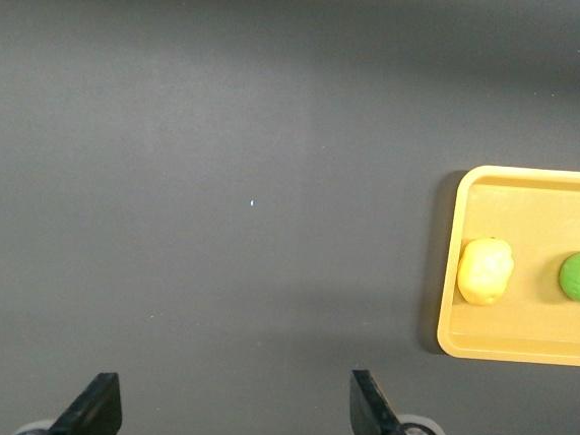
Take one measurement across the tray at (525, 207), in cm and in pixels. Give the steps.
Physical size: about 26.2 cm
Edges: (509, 360), (522, 169)
Size in pixels = sqrt((522 - 509)^2 + (360 - 169)^2) = 191 px
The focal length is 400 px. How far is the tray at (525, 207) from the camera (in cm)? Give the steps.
Distance from the camera = focal length * physical size / size in pixels = 400 * 26.2 / 191 = 54.9 cm
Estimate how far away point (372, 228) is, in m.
0.54
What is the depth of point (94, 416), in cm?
12.7
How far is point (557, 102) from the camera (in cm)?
51.9
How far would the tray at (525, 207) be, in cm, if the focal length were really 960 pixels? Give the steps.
Distance from the camera = focal length * physical size / size in pixels = 960 * 26.2 / 191 = 131.7 cm
